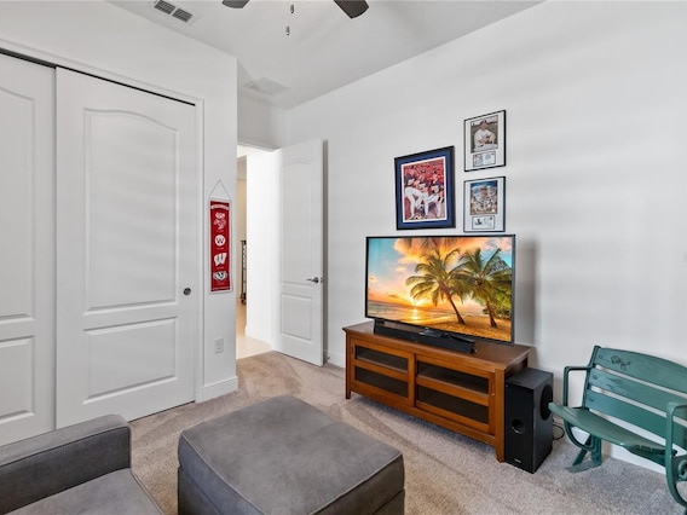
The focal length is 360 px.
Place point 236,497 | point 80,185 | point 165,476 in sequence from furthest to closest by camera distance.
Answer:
point 80,185
point 165,476
point 236,497

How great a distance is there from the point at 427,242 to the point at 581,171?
102 centimetres

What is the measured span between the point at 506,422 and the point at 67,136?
3140 mm

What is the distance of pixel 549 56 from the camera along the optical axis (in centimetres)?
232

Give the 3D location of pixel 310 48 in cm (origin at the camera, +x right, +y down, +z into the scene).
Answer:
(-27, -168, 287)

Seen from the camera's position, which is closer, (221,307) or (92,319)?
(92,319)

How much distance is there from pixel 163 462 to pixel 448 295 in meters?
2.00

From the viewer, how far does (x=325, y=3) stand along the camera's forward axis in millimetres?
2325

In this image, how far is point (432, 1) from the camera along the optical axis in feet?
7.64

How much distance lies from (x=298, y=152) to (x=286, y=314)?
1753 millimetres

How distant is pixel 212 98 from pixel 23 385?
92.1 inches

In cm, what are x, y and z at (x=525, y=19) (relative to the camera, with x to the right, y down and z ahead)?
(122, -160, 241)

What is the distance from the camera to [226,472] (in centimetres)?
122

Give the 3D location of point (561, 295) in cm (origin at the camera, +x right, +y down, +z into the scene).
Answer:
(139, 24, 228)

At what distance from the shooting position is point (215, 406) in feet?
8.90

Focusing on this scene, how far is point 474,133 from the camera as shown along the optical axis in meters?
2.66

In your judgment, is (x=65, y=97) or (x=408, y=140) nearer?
(x=65, y=97)

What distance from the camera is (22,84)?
208 cm

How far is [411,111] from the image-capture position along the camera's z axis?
305cm

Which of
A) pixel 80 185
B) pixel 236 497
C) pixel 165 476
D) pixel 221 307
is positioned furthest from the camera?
pixel 221 307

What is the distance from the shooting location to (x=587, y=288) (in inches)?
86.4

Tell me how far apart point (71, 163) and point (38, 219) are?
396 mm
